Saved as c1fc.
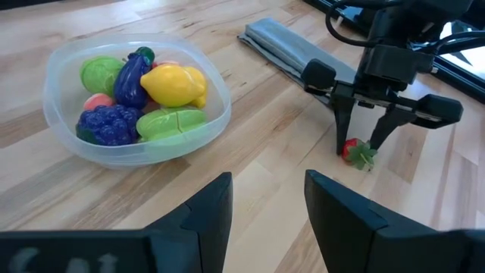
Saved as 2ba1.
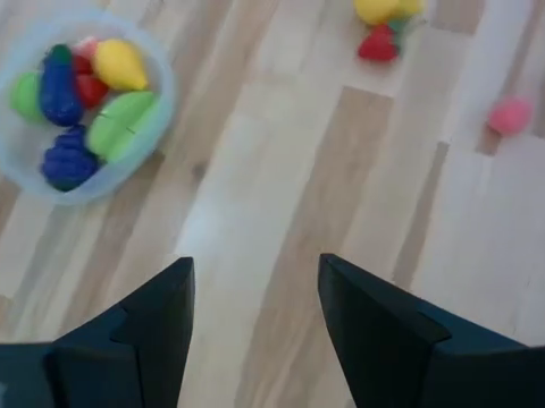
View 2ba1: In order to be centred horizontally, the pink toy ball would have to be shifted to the left.
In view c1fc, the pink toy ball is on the left.
